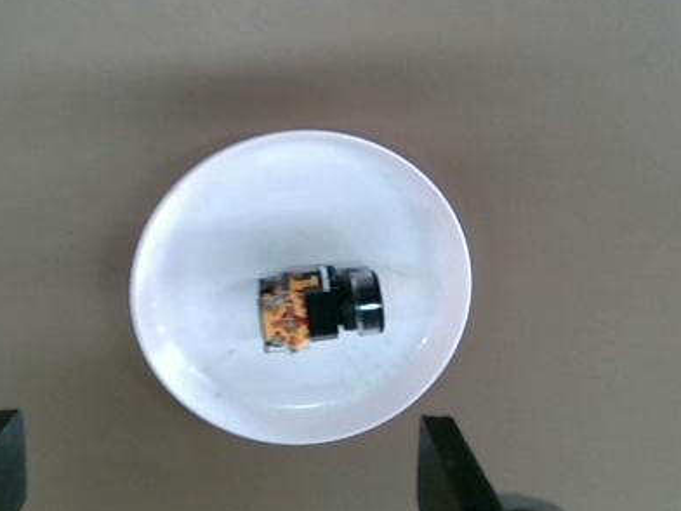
Operator: Robot gripper question: is the plate near (235, 219) more than 30 centimetres from the fingertips in a straight line?
(A) Yes (B) No
Robot: (B)
Operator: If I nudge the gripper to the left, will it move away from the switch near (318, 308)?
(A) No (B) Yes
Robot: (B)
Operator: To land on the plate near (235, 219), should the switch near (318, 308) move up or down on screen?
(A) down (B) up
Robot: (B)
